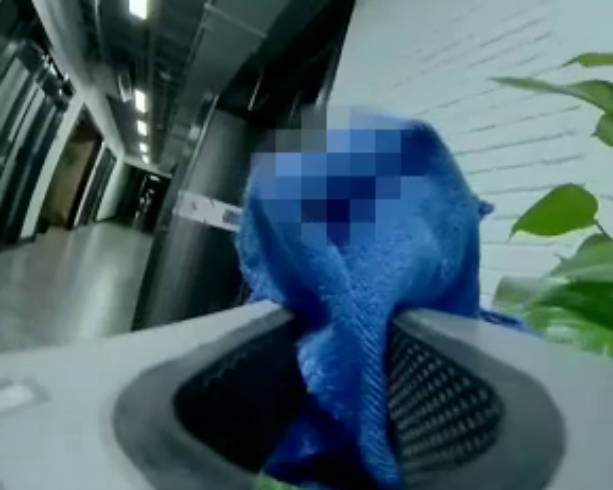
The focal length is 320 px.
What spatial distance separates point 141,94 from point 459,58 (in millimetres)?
4910

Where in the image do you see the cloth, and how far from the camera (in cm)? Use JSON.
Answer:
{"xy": [355, 287], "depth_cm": 10.0}

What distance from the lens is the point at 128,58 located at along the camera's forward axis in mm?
3918

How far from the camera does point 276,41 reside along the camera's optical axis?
110.34 inches

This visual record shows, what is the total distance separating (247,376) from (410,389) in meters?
0.046

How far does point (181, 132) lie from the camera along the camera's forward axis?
172.63 inches

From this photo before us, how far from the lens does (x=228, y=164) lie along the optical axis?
3.257 metres

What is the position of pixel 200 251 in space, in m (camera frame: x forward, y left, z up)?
(3.230, 1.050, -0.087)

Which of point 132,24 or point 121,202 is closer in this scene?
point 132,24

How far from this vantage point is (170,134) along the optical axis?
4371 millimetres

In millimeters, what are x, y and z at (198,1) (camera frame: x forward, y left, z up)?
(2495, 1158, 2298)

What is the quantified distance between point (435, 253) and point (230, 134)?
3421mm

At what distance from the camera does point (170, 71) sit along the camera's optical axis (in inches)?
157.18

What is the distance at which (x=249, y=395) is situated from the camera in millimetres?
89

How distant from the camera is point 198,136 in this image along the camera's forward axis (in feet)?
10.192

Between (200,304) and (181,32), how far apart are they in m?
3.021

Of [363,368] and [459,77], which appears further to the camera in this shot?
[459,77]

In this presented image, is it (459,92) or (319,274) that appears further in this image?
(459,92)
